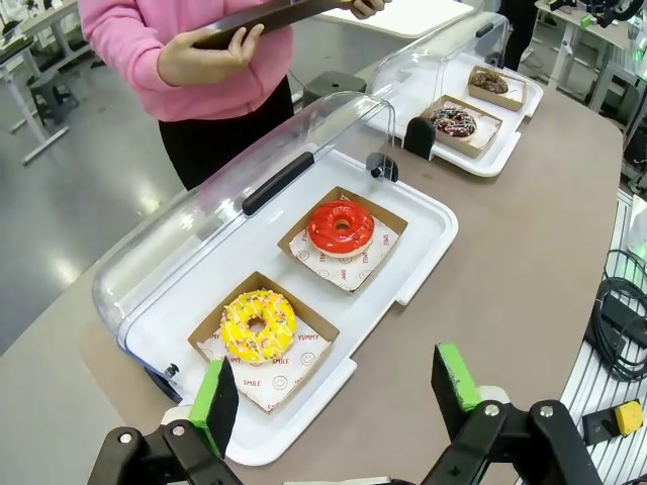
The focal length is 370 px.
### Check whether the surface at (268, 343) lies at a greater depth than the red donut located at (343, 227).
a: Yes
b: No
b

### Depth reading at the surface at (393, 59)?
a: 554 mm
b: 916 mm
a

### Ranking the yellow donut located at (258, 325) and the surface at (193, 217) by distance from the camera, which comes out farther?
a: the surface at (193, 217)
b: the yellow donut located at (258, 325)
b

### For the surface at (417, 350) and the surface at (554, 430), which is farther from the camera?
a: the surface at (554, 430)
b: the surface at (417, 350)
b

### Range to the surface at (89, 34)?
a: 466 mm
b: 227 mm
a

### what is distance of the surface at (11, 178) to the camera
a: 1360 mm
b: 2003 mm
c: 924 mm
b

